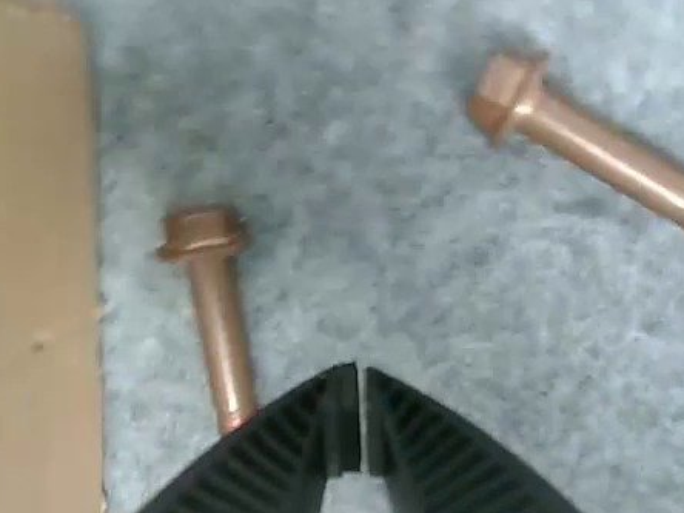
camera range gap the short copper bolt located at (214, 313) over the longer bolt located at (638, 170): 3.0 cm
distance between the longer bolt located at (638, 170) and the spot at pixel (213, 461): 8.3 cm
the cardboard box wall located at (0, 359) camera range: 13.3 cm
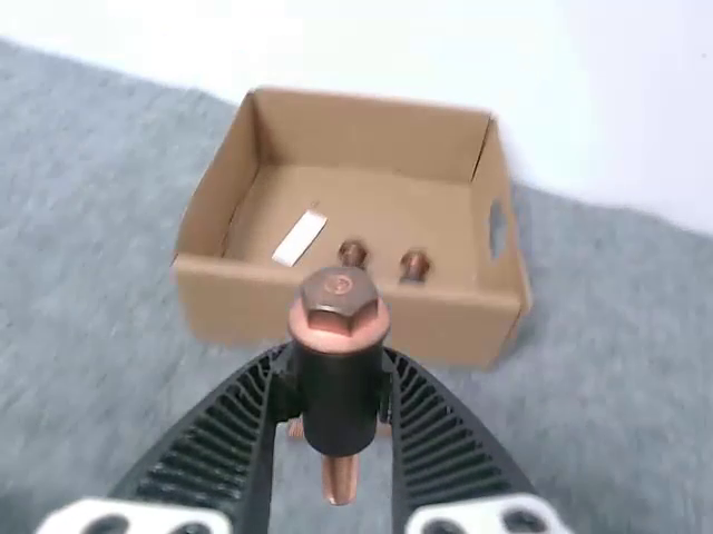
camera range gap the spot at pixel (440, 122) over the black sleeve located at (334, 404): 26.8 cm
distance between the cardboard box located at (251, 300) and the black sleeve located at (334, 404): 16.3 cm
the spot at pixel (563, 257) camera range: 37.4 cm
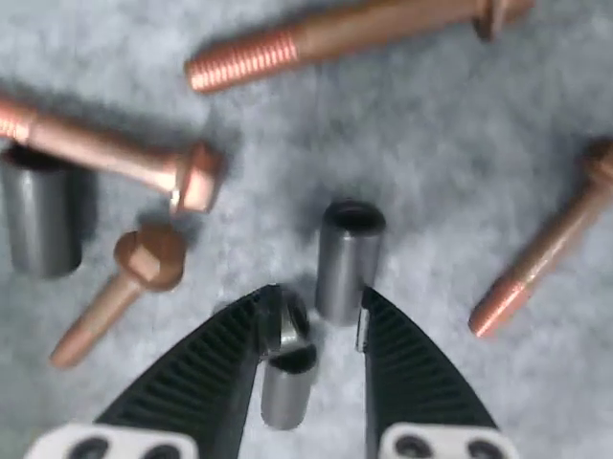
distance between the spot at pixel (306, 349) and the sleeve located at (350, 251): 5.1 cm
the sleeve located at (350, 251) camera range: 12.4 cm
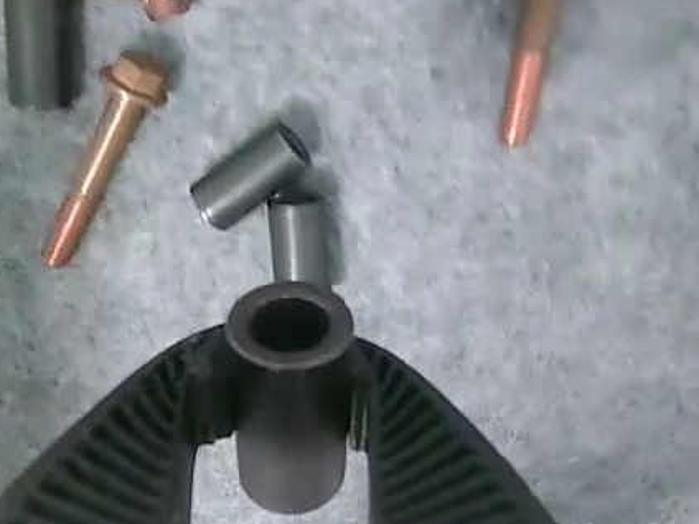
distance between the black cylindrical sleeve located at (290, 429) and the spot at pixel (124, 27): 14.5 cm
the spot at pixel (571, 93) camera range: 21.5 cm
